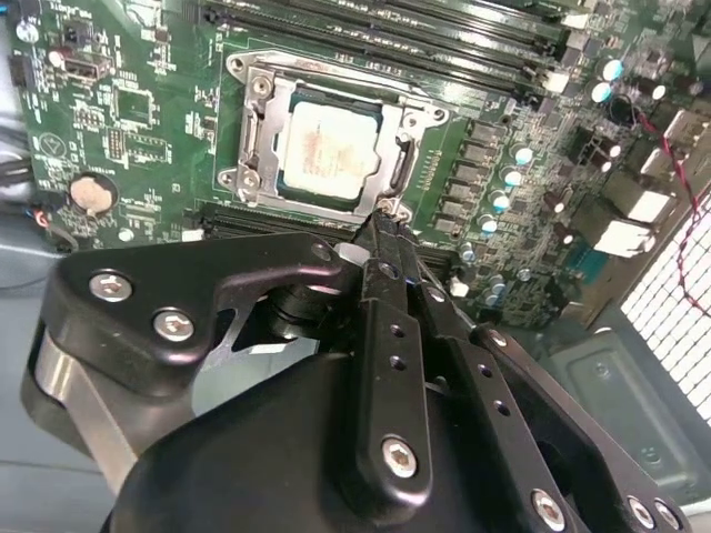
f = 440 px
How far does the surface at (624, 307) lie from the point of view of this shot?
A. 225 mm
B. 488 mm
A
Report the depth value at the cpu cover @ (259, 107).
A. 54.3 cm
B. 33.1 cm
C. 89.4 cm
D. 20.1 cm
D
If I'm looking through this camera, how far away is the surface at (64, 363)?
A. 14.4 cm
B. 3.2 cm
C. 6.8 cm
C
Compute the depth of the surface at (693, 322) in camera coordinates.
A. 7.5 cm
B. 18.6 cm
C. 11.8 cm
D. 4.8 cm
B
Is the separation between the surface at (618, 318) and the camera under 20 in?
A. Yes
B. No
A
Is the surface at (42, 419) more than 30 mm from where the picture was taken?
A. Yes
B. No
A
